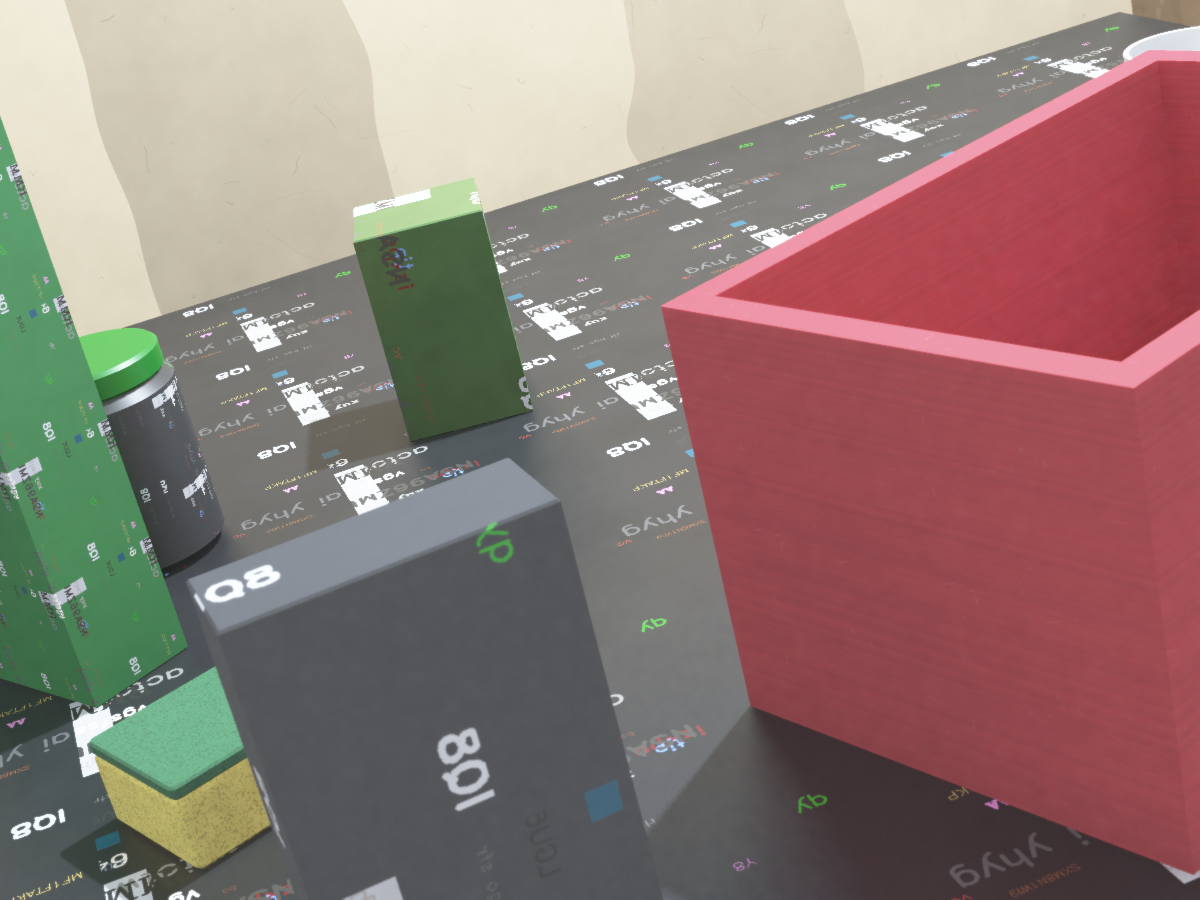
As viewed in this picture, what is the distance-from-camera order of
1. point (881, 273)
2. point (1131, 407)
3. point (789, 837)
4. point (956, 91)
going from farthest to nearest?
point (956, 91), point (881, 273), point (789, 837), point (1131, 407)

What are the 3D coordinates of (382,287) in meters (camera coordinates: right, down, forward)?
(-0.118, -0.088, 1.060)

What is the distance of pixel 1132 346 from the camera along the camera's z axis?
0.87m

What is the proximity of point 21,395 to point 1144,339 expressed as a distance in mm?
494

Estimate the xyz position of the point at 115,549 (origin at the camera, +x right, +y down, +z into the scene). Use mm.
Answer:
(-220, 45, 886)

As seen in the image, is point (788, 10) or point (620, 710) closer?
point (620, 710)

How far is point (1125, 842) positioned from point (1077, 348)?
27.1 cm

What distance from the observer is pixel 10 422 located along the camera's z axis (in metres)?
0.84

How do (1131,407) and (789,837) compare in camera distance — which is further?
(789,837)

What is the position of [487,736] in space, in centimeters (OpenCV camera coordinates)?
(-3.0, 7.6, 51.9)

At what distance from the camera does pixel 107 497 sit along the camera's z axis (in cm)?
88.0

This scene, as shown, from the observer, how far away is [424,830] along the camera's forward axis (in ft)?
1.70

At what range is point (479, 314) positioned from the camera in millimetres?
1072

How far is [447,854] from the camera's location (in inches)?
20.64

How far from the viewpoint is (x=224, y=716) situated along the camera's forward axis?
0.77 meters

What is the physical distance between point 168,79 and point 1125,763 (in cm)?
96.5

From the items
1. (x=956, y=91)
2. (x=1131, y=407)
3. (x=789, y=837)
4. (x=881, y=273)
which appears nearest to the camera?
(x=1131, y=407)

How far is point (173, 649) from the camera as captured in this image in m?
0.92

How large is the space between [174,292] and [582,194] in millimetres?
311

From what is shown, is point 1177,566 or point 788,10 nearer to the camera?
point 1177,566

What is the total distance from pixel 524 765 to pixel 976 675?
19.6cm

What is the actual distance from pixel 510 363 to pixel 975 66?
0.64 m

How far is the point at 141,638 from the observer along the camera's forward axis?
35.50 inches
